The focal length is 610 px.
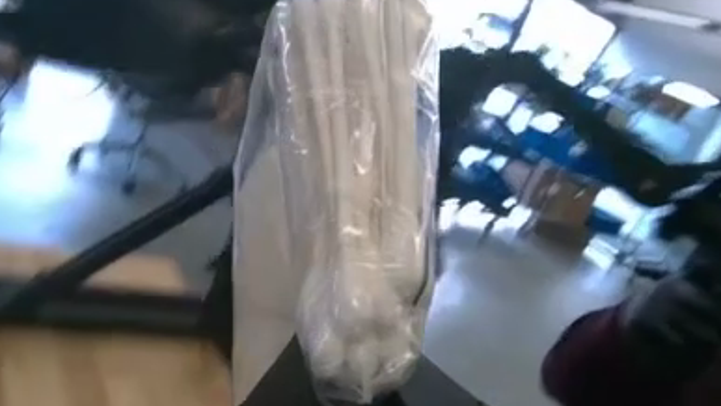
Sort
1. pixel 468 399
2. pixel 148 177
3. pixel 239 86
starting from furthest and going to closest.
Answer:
1. pixel 148 177
2. pixel 239 86
3. pixel 468 399

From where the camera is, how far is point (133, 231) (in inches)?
23.66

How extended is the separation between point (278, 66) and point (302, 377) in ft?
0.158

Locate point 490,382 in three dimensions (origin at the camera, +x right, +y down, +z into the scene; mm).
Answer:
(627, 878, 2961)

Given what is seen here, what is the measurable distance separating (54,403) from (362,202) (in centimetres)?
52.0

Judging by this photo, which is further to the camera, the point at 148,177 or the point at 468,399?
the point at 148,177

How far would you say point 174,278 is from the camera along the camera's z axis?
76.9cm

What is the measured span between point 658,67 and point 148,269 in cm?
584.2

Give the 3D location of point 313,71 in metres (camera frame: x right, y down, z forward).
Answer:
(-0.007, -0.019, 0.092)

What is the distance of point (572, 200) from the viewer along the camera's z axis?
5.543m

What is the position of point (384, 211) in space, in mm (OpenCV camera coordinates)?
(3, 1, 86)

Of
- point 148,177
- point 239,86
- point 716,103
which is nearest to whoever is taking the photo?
point 239,86

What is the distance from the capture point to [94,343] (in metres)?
0.594

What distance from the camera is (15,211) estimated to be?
253.6cm

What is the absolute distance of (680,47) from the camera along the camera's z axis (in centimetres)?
562.8

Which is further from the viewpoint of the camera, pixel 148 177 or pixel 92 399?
pixel 148 177

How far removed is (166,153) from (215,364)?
3.581 meters

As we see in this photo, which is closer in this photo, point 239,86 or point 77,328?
point 239,86

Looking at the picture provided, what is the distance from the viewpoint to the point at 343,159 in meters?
0.087

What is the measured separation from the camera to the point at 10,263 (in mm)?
649

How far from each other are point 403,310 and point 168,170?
12.922 feet

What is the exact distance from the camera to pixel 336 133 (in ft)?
0.290
